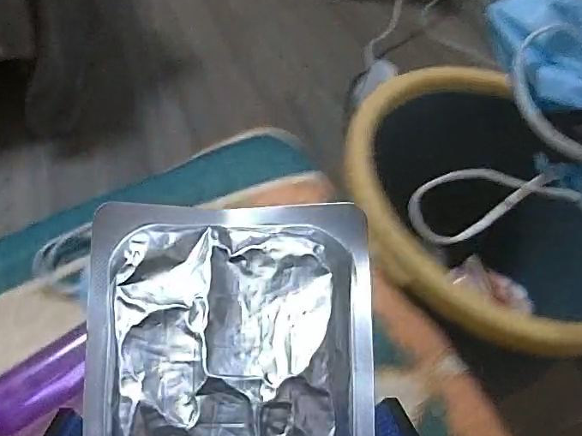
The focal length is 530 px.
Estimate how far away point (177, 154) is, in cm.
71.5
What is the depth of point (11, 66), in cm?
86.7
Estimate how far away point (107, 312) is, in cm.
12.4
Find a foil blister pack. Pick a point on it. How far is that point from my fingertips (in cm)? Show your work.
Where the fingertips would meet: pixel (232, 420), depth ≈ 13.1 cm
Foil blister pack: pixel (228, 395), depth ≈ 11.3 cm
Forward = object depth − fingertip depth = 11.3 − 13.1 = -1.8 cm
Right of the fingertips ≈ -0.1 cm
Down from the fingertips ≈ -1.0 cm
Total distance = √(forward² + right² + down²) = √((-1.8)² + (-0.1)² + (-1.0)²) = 2.1 cm
